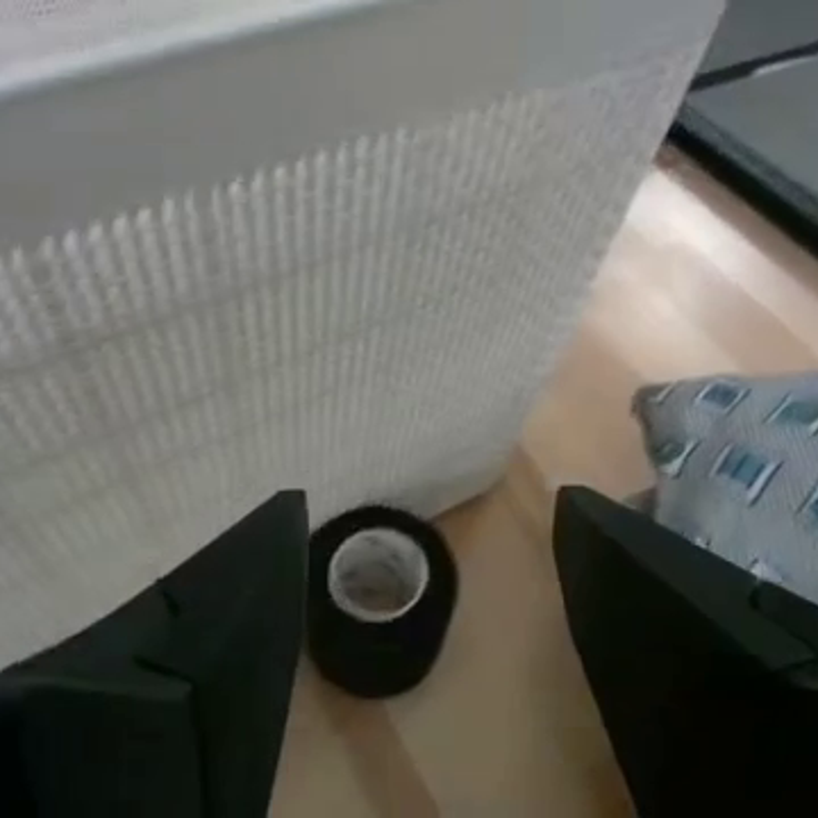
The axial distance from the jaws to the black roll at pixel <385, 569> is 12.1 cm.
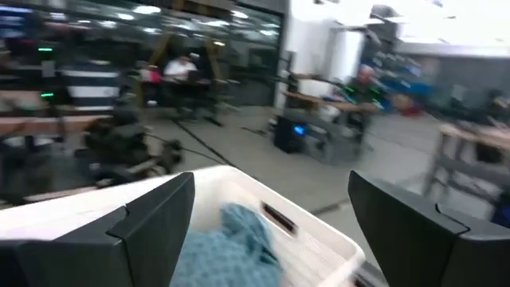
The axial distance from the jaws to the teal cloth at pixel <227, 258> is 19.9 cm.
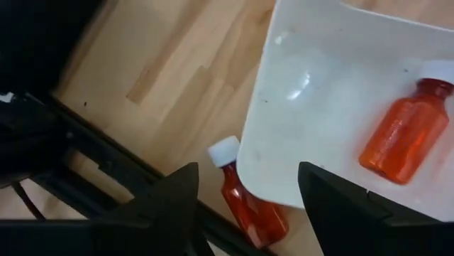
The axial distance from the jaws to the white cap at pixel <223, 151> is 10.1 cm.
